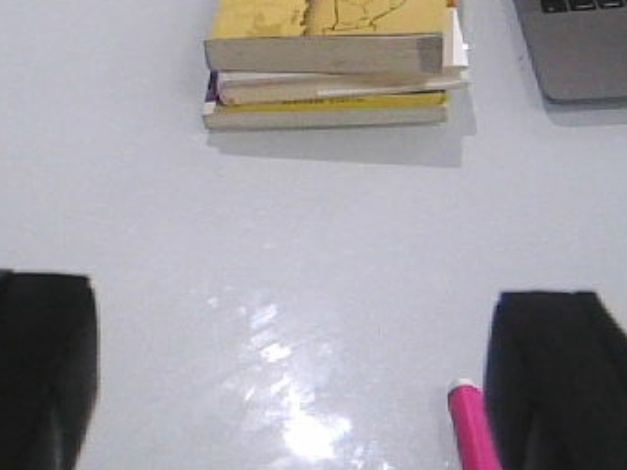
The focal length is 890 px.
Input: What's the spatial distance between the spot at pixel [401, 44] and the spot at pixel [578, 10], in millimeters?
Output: 168 millimeters.
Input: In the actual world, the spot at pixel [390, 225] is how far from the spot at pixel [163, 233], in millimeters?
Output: 129 millimeters.
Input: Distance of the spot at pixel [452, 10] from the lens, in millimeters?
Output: 575 millimeters.
